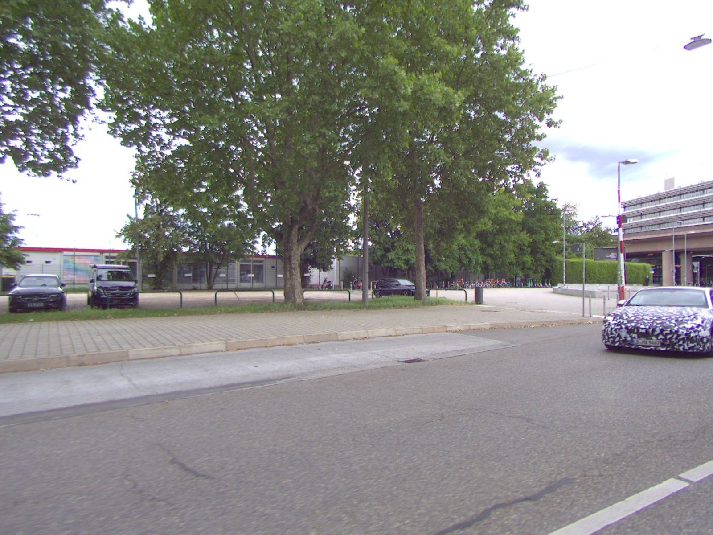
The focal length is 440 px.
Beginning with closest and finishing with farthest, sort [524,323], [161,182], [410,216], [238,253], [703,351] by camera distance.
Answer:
[703,351], [524,323], [161,182], [410,216], [238,253]

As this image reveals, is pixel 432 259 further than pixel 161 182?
Yes

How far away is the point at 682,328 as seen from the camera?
9104 millimetres

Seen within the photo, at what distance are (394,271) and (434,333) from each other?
4176cm

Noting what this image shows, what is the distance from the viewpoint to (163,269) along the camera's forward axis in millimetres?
36277

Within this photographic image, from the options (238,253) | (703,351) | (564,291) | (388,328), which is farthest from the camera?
(238,253)

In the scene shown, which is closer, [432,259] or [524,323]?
[524,323]

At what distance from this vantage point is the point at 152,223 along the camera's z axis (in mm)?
33810

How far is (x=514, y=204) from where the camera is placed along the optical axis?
2423 inches

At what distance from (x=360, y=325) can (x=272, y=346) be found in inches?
120

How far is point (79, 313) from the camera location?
48.1ft

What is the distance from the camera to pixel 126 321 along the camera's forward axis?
1176 cm

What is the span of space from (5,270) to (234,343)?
3536 centimetres

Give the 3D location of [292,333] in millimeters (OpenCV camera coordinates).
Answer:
(-1563, 1539, 10608)

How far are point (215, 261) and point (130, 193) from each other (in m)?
9.23

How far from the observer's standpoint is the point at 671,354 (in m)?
9.03

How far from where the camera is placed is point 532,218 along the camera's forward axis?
60063mm

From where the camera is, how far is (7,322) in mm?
11825

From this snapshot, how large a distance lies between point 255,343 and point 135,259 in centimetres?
3332

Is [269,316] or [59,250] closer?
[269,316]

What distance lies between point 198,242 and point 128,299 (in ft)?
63.5

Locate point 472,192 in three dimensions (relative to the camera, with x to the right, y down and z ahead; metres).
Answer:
(5.80, -3.61, 22.51)

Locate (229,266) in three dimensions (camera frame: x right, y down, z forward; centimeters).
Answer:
(-1261, -11, 4292)
